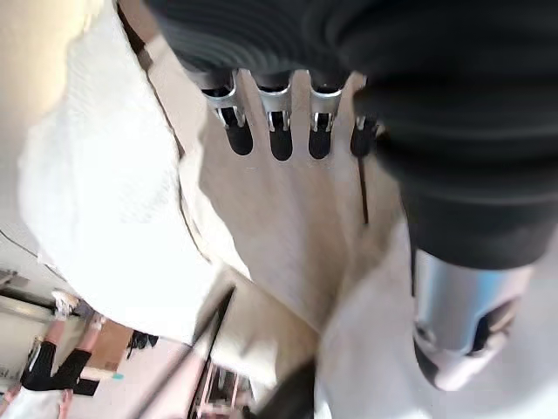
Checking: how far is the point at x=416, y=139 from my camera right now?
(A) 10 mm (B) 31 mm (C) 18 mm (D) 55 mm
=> D
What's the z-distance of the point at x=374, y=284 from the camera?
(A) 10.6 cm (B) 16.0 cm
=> B
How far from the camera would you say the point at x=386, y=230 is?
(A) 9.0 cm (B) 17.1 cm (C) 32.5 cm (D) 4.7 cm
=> B
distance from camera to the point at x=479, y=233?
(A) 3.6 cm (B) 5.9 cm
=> B
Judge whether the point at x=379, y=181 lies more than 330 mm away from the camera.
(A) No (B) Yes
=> A
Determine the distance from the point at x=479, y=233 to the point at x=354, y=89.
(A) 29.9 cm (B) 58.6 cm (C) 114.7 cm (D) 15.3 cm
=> D
